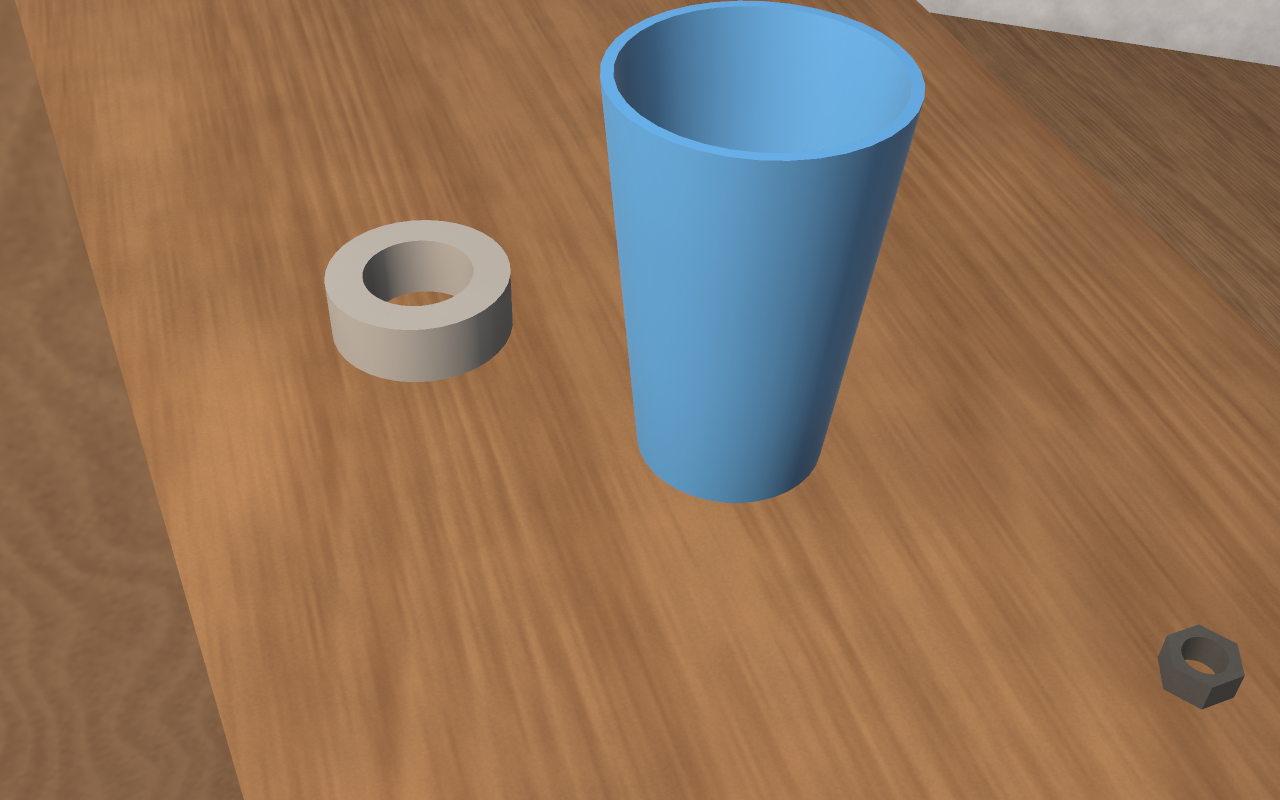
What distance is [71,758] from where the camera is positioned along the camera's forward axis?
23.1cm

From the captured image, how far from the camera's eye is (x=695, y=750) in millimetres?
313

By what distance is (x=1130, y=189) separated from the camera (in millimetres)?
2080

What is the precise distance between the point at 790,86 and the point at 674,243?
65 millimetres

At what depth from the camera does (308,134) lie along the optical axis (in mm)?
502

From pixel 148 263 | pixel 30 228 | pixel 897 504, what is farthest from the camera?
pixel 148 263

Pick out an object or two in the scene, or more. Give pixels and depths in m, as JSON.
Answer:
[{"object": "cup", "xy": [749, 227], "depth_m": 0.302}]

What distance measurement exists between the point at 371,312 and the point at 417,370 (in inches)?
0.82

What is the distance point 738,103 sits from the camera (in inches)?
14.00

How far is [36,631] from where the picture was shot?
21.1 cm

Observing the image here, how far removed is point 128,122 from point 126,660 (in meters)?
0.330

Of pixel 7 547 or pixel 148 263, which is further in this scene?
pixel 148 263

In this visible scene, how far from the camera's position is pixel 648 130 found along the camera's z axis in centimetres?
29.7

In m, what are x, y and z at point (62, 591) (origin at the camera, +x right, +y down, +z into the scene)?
(-0.085, 0.028, 0.209)

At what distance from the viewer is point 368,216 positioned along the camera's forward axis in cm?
46.5

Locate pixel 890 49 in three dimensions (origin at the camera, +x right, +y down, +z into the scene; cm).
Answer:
(5.8, -8.1, 32.6)

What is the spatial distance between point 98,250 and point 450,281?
11.5 centimetres

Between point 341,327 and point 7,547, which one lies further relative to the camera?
point 341,327
